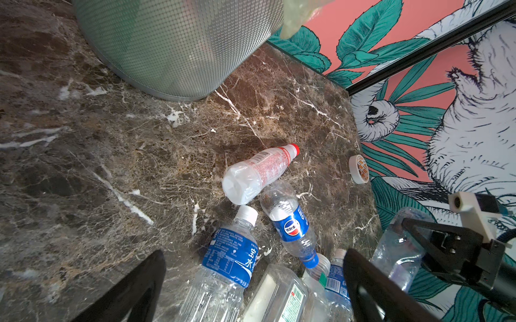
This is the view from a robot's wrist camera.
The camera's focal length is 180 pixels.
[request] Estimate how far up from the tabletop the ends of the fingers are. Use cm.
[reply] ~18.1 centimeters
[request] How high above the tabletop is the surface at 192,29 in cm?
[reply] ~13.7 centimeters
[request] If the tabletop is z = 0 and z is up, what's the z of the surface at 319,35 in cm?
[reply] ~6.8 centimeters
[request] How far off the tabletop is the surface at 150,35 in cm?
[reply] ~10.3 centimeters
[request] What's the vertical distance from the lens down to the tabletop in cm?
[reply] ~26.5 centimeters
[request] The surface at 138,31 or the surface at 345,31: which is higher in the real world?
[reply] the surface at 345,31
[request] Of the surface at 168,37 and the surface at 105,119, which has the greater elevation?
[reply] the surface at 168,37
